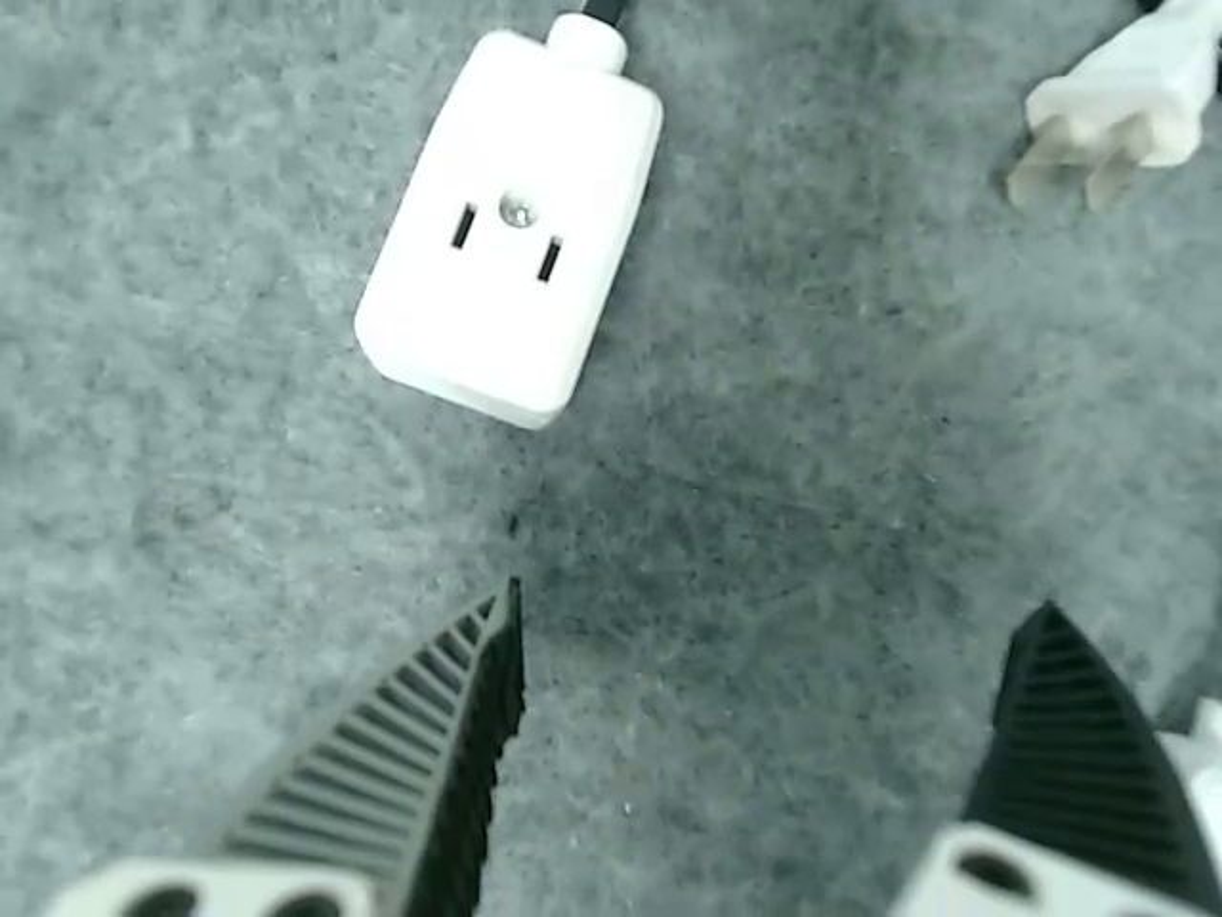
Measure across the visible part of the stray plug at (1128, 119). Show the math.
Real size ≈ 2.1 cm
Endpoints: (1086, 56), (1159, 166)
Size in the image = √((1159 - 1086)² + (166 - 56)²) = 132 px
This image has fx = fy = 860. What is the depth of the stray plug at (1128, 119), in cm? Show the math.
Distance = focal length · real size / size in the image = 860 · 2.1 / 132 = 13.7 cm
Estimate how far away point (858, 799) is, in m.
0.142
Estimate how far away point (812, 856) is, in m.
0.142
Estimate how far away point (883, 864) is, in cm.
14.3
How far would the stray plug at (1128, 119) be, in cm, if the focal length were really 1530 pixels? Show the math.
Distance = focal length · real size / size in the image = 1530 · 2.1 / 132 = 24.3 cm
